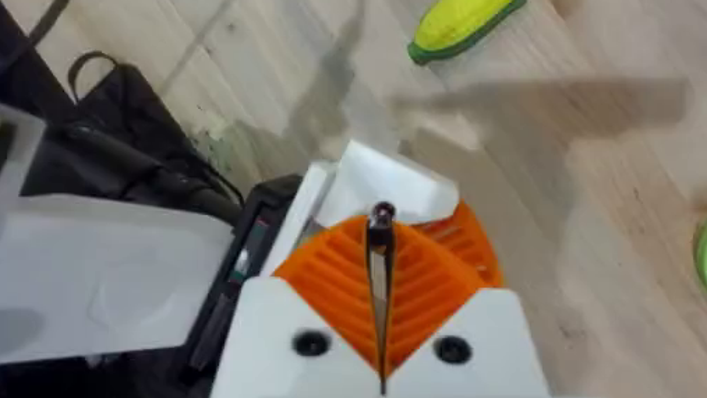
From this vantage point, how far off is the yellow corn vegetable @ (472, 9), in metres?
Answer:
Around 0.328 metres
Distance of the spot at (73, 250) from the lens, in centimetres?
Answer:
Around 17.0 centimetres
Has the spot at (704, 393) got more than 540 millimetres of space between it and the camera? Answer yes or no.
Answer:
No
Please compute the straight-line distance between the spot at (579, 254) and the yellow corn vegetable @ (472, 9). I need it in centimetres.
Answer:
Around 19.2 centimetres
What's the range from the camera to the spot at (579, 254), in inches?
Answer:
Around 14.6 inches
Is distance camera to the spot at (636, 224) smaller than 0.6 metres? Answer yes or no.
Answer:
Yes
